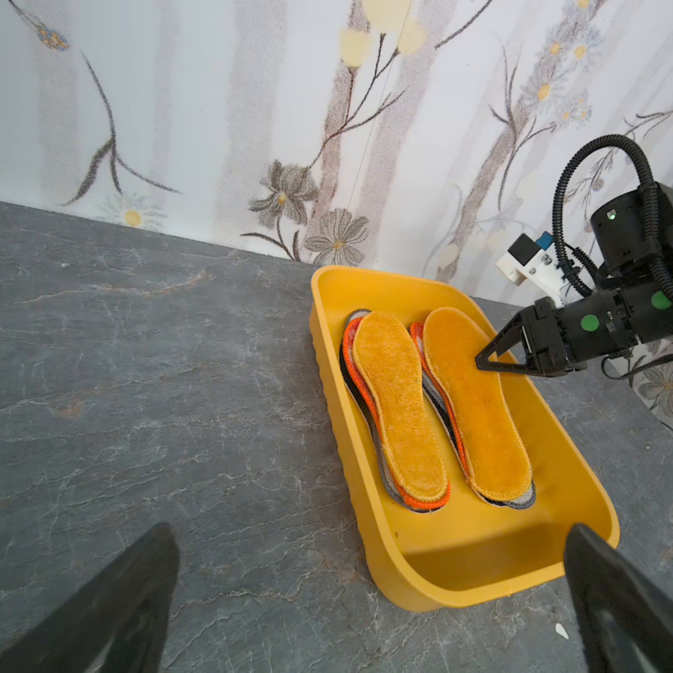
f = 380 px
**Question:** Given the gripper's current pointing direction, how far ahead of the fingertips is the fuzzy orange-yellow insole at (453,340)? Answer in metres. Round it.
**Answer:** 0.35

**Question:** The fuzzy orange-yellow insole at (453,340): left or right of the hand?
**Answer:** right

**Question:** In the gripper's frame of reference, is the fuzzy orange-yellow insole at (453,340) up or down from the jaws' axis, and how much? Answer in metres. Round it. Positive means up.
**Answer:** -0.13

